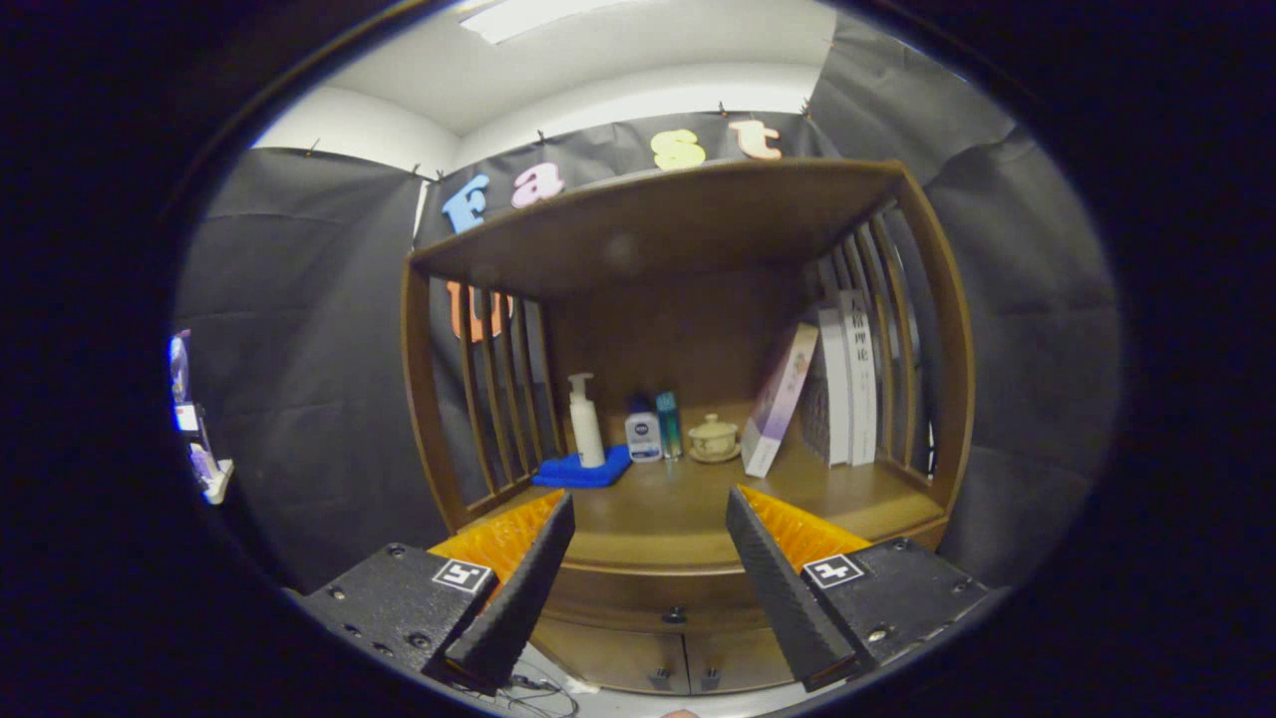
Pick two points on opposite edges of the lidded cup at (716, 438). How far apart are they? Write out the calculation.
True size ≈ 7.9 cm
Edges: (687, 438), (737, 438)
Size in pixels = 737 - 687 = 50 px
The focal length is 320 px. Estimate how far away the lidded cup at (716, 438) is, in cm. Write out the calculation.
Depth = focal length × true size / size in pixels = 320 × 7.9 / 50 = 50.6 cm
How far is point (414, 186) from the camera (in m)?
0.960
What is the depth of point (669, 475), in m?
0.457
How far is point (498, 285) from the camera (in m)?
0.460
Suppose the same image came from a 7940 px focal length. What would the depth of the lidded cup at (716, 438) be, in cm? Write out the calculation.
Depth = focal length × true size / size in pixels = 7940 × 7.9 / 50 = 1254.5 cm
